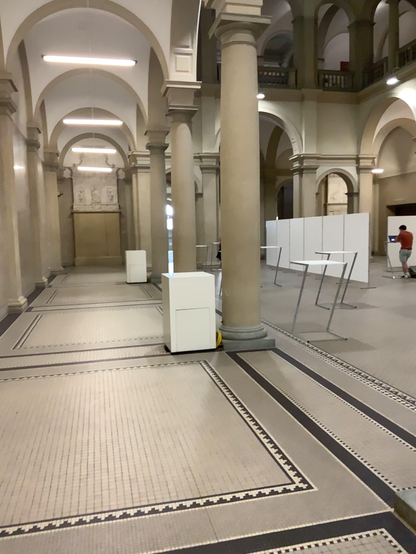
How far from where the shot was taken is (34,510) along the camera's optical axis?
2.63 metres

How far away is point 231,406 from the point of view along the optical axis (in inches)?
160

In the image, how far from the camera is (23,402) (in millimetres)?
4234

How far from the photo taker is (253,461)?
10.3 ft

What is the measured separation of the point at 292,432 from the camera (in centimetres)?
354

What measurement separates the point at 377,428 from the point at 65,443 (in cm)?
236

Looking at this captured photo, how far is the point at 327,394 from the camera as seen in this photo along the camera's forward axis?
4.30m

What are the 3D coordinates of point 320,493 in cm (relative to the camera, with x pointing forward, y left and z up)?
(273, -67, -131)

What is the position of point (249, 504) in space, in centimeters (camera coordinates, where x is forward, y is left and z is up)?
(264, -24, -133)

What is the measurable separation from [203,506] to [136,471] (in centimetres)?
58

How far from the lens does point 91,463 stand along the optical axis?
10.3ft

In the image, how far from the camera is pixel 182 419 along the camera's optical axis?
3.83 metres

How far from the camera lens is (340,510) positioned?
255 cm

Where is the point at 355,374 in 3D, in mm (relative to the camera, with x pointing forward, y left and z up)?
(4820, -1543, -1078)
